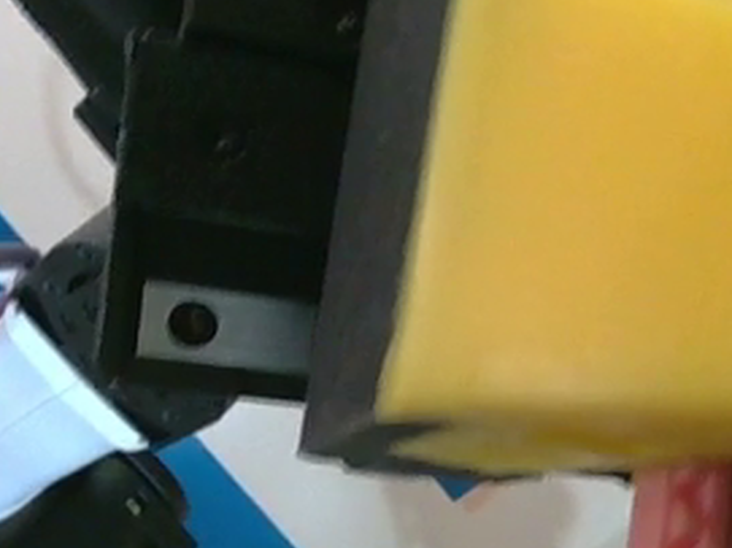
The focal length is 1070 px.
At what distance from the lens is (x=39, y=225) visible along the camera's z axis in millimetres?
797

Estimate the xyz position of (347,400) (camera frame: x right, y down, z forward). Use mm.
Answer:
(-1, 10, 81)

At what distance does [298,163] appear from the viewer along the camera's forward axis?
0.404 ft

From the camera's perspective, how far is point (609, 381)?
6.0 cm

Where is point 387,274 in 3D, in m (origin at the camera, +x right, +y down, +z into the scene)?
(0.002, 0.000, 0.073)

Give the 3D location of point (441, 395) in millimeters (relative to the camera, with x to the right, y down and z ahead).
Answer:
(5, 8, 67)

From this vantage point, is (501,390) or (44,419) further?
(44,419)

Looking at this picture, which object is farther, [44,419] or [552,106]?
[44,419]

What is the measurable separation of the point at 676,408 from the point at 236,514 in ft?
2.655

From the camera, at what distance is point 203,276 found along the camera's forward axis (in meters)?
0.128

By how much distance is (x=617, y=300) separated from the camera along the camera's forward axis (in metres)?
0.060

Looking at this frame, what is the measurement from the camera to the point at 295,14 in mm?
118

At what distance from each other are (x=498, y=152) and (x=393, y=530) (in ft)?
2.684

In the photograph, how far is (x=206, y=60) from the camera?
4.71 inches

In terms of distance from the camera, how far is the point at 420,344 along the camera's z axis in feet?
0.221

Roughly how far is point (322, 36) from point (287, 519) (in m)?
0.759

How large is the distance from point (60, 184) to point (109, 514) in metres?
0.386

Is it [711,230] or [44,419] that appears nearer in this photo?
[711,230]

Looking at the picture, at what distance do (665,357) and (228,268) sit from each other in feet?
0.256

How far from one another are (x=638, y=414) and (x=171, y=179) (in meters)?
0.075

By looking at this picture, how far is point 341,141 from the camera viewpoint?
0.123 m
